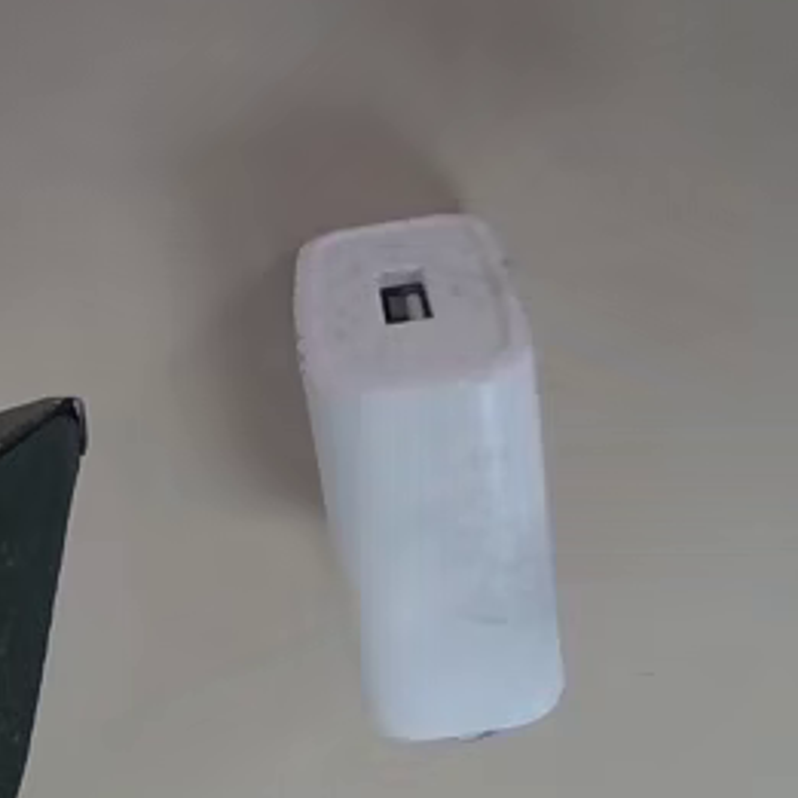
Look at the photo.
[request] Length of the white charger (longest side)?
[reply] about 5.8 cm
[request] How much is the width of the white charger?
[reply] about 2.3 cm
